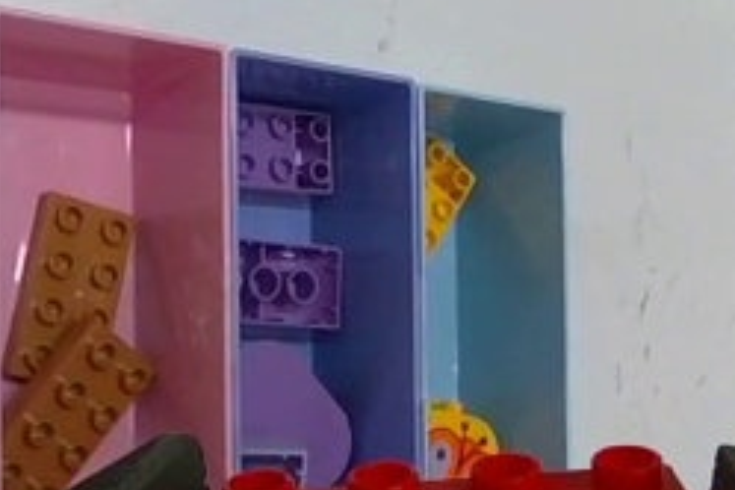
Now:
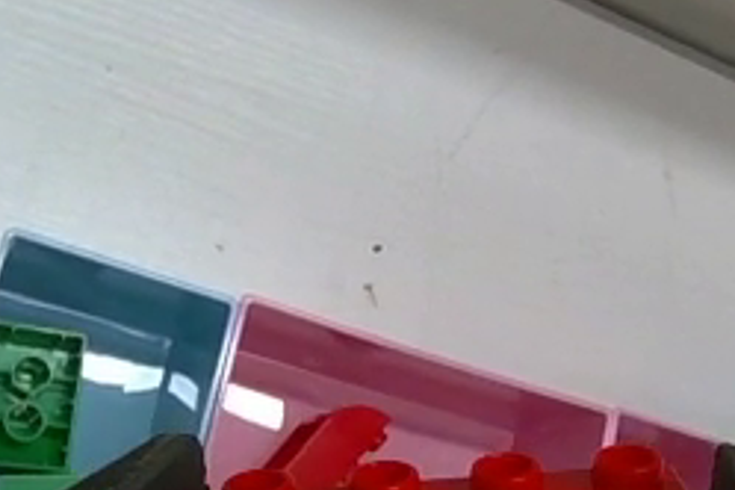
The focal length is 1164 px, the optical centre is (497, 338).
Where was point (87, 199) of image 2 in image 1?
out of view
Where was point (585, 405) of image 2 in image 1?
out of view
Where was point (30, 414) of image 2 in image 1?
out of view
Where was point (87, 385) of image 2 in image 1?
out of view
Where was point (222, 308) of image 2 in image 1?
out of view
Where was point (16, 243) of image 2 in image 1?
out of view
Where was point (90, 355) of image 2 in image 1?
out of view
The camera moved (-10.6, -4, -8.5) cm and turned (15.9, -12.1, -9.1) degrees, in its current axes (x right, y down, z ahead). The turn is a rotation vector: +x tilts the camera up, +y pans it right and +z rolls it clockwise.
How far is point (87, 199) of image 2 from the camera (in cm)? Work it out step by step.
Same point in image 1: out of view, so can't triangulate
Depth by eye ≈ 43.1 cm
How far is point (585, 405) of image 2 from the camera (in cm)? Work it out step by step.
Same point in image 1: out of view, so can't triangulate
Depth by eye ≈ 44.0 cm
